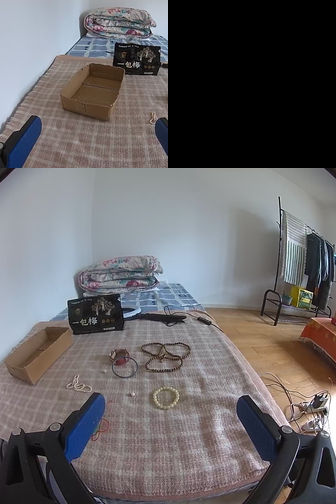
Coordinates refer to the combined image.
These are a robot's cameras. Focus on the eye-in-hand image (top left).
Operator: the empty cardboard box at [94, 89], width
a. 84.1 centimetres b. 18.6 centimetres c. 39.6 centimetres
Robot: b. 18.6 centimetres
Operator: How do the folded floral quilt at [119, 23] and the empty cardboard box at [94, 89] compare, which is closer to the camera?
a. the empty cardboard box b. the folded floral quilt
Robot: a. the empty cardboard box
